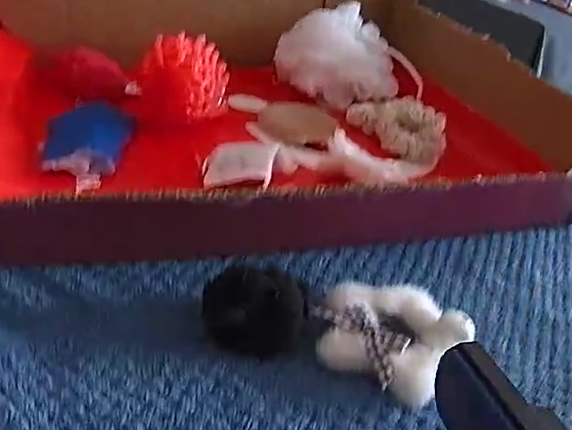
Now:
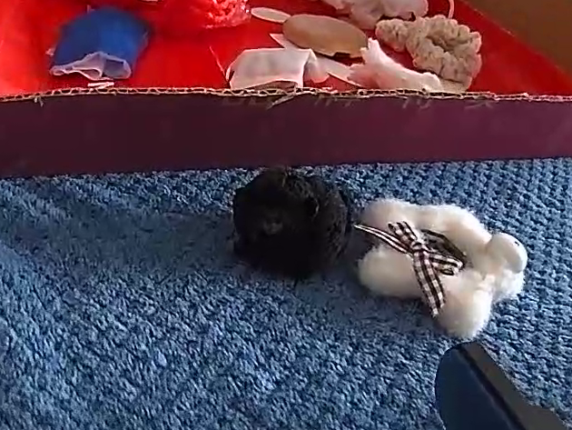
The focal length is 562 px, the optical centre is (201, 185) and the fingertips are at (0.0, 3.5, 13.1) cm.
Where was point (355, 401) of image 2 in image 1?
out of view
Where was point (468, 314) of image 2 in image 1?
[416, 386]
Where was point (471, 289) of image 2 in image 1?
[419, 363]
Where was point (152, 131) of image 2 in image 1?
[133, 226]
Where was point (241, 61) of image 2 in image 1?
[214, 157]
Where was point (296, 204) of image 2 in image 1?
[258, 297]
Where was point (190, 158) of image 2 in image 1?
[168, 248]
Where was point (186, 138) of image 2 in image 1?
[164, 231]
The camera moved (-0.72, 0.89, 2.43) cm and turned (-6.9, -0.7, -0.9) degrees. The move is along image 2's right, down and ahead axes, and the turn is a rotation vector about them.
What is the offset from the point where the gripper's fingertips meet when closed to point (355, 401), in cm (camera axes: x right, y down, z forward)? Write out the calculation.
Match in image 1: out of view, so can't triangulate
Estimated depth: about 13.7 cm
Right of the camera: about 4.1 cm
Down from the camera: about 5.7 cm
From the fingertips = (right, down, depth) - fingertips = (4.1, 5.7, 13.7) - (0.0, 3.5, 13.1) = (4.1, 2.2, 0.6) cm
Between the fingers? no
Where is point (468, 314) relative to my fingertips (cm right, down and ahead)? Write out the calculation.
Match in image 1: (416, 386)
Lens distortion: too large to triangulate
Estimated depth: about 15.5 cm
Right of the camera: about 8.2 cm
Down from the camera: about 3.9 cm
From the fingertips = (right, down, depth) - fingertips = (8.2, 3.9, 15.5) - (0.0, 3.5, 13.1) = (8.2, 0.4, 2.4) cm
Between the fingers? no
